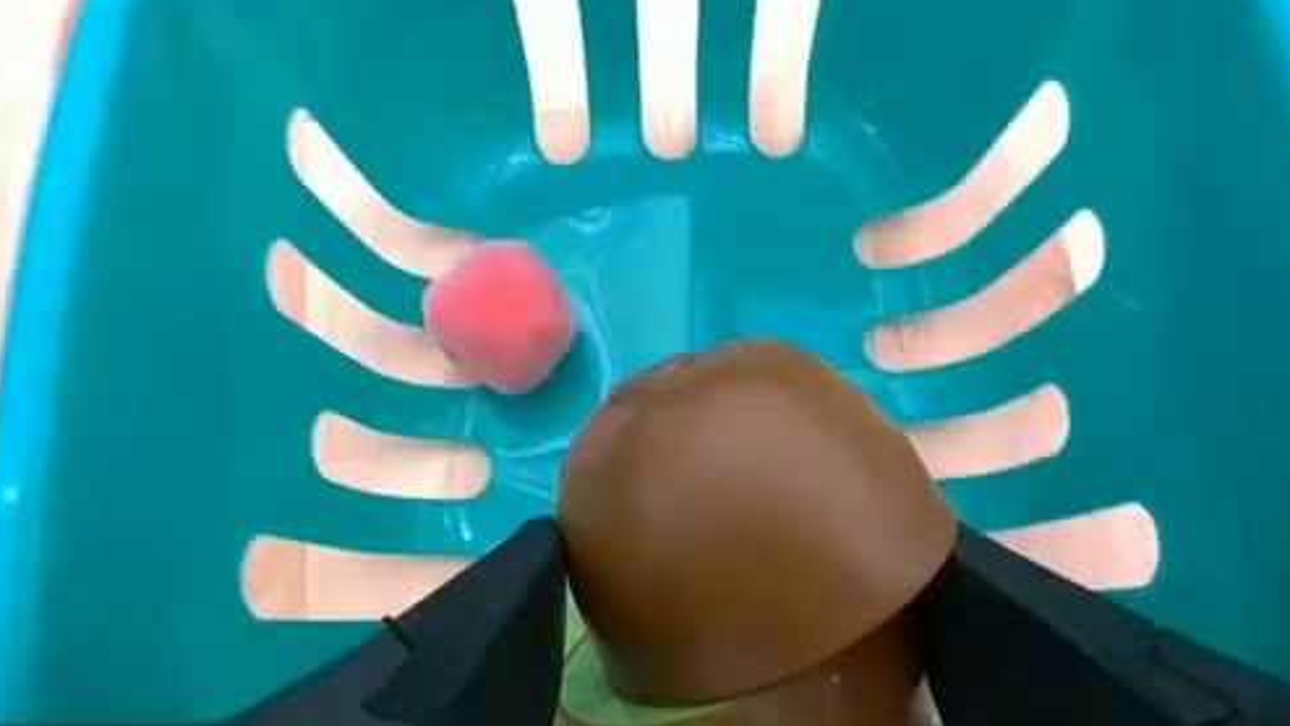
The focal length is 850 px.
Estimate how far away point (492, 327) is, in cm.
17.9
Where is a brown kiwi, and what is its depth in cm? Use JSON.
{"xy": [753, 510], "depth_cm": 8.7}
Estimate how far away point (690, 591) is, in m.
0.087
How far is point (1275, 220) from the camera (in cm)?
11.2
